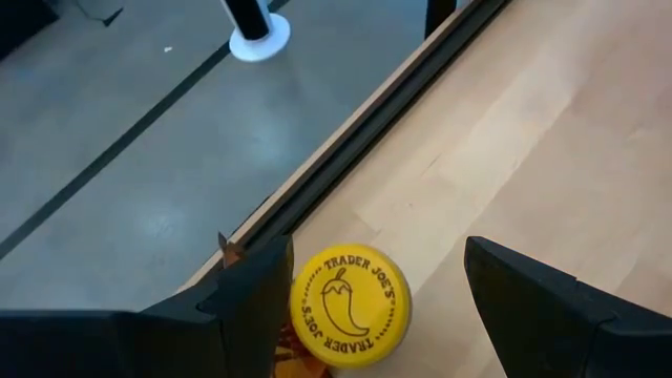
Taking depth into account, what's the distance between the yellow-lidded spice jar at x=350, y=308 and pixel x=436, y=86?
Roughly 23cm.
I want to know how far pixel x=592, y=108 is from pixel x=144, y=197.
Roughly 146cm.
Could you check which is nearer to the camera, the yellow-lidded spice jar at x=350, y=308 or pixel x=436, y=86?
Pretty sure it's the yellow-lidded spice jar at x=350, y=308.
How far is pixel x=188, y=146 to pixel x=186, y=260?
I'd say 48cm.
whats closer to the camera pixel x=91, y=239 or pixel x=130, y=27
Looks like pixel x=91, y=239.
